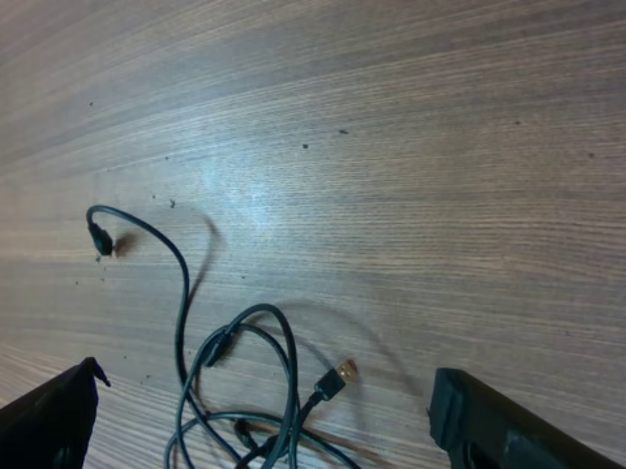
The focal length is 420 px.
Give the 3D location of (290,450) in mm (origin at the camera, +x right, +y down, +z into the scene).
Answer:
(-18, 168, 329)

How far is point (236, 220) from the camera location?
367 millimetres

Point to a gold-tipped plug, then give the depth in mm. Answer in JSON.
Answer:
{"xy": [339, 378], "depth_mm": 319}

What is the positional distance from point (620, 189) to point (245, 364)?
0.289m

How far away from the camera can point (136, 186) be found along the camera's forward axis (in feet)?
1.388

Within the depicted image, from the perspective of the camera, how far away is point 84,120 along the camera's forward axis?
462 mm

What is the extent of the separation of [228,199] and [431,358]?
206 mm

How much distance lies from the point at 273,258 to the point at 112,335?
0.730ft

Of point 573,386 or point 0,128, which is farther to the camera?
point 0,128

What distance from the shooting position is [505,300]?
0.909 feet

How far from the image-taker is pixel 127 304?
0.429 meters

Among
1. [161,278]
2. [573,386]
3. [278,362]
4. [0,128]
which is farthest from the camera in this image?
[0,128]

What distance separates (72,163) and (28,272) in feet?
0.542

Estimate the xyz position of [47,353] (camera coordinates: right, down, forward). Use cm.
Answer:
(-33.1, 14.9, 49.3)

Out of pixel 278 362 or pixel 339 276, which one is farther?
pixel 278 362

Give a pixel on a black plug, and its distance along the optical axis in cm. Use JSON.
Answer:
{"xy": [98, 235], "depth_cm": 43.4}

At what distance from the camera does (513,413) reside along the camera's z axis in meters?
0.075

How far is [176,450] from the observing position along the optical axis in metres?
0.399

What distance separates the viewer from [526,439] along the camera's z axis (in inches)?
2.68
